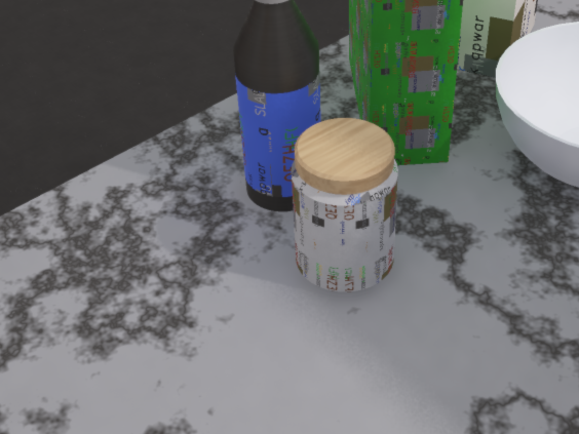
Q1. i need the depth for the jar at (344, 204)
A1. approx. 586 millimetres

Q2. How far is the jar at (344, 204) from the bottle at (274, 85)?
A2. approx. 103 millimetres

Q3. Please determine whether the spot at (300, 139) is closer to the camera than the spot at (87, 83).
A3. yes

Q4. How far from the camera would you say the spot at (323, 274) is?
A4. approx. 633 millimetres

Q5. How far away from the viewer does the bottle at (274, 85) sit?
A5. approx. 633 millimetres

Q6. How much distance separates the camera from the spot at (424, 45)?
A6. approx. 670 millimetres

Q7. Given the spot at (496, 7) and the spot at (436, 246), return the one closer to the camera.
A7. the spot at (436, 246)

